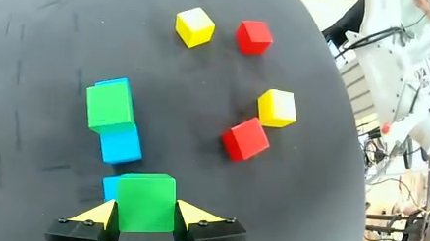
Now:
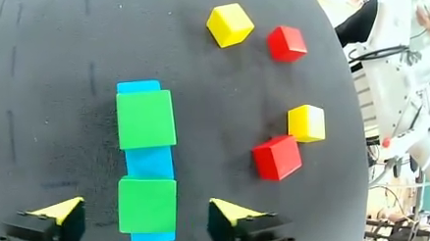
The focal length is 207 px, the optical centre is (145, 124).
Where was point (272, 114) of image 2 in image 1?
[242, 102]
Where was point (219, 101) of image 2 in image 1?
[187, 93]
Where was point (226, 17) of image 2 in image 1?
[187, 20]
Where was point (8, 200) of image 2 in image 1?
[13, 185]
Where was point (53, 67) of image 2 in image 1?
[50, 75]
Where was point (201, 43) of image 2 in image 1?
[171, 45]
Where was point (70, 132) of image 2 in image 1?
[63, 126]
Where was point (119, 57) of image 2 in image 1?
[101, 64]
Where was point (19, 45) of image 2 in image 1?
[22, 59]
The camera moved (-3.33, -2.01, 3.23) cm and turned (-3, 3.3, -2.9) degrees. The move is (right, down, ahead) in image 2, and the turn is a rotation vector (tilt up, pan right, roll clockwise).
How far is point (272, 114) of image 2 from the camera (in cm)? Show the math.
In image 1: (242, 102)
Lens distortion: too large to triangulate
Depth by eye ≈ 17.7 cm
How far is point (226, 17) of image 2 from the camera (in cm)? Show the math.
In image 1: (187, 20)
Lens distortion: too large to triangulate
Depth by eye ≈ 15.7 cm
